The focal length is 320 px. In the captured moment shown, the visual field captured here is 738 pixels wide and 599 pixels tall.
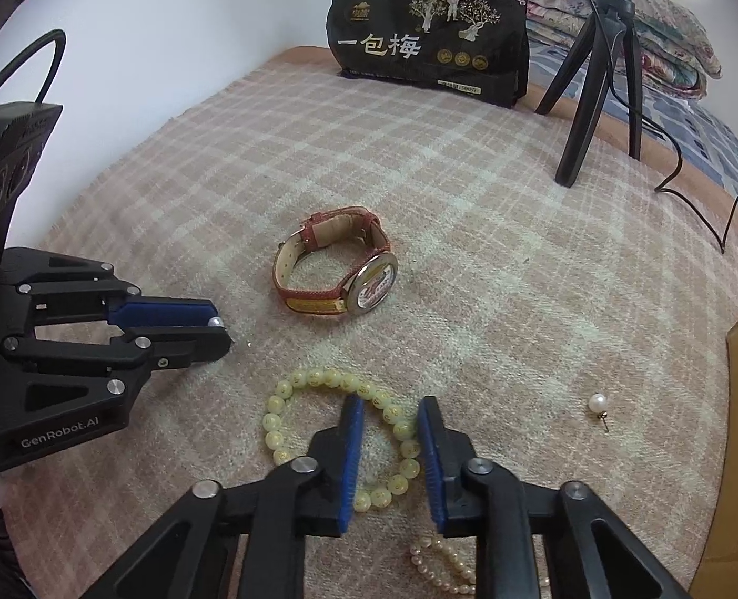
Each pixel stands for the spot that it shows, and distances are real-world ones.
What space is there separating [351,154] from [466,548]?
0.245 m

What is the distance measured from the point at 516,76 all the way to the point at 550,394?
0.976 feet

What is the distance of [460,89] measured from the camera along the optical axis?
0.909ft

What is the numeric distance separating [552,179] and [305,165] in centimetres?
18.0

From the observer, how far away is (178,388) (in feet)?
0.447

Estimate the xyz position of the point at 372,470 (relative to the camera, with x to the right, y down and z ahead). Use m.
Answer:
(0.001, 0.064, 0.109)

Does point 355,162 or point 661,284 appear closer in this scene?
point 661,284

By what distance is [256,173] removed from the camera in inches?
8.85

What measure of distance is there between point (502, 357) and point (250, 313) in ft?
0.395

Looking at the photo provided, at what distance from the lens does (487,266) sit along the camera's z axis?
0.511ft

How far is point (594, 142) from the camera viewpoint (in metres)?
0.228

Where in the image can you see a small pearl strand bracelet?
[444, 563]

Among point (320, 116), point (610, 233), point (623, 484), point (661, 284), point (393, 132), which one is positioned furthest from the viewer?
point (320, 116)

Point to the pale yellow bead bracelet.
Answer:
(277, 416)

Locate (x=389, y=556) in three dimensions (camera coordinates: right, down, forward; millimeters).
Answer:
(6, 92, 89)

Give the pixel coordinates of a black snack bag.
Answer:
(430, 42)

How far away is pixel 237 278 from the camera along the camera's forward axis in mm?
169

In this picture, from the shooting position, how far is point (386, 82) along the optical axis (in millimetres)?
316

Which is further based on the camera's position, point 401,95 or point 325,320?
point 401,95

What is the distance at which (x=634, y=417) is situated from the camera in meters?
0.102
